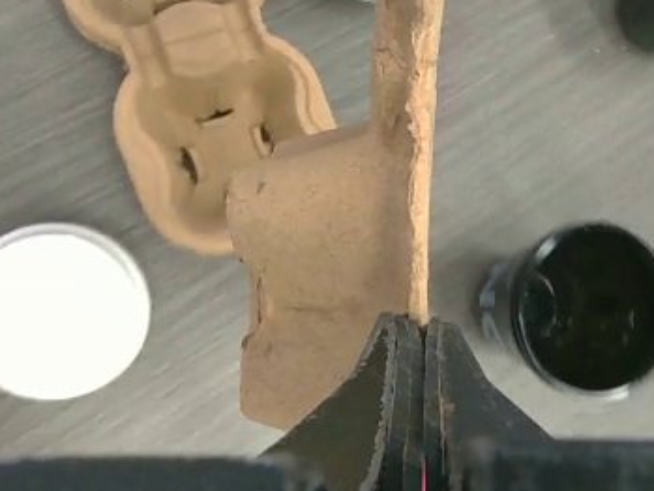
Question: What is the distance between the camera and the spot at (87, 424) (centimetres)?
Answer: 41.4 centimetres.

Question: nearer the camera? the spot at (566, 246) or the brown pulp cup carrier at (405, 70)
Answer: The brown pulp cup carrier at (405, 70).

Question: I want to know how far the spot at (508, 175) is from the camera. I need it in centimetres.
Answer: 46.3 centimetres.

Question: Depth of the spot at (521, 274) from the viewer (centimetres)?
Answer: 35.2 centimetres.

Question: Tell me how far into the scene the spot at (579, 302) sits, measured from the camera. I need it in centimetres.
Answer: 41.6 centimetres.

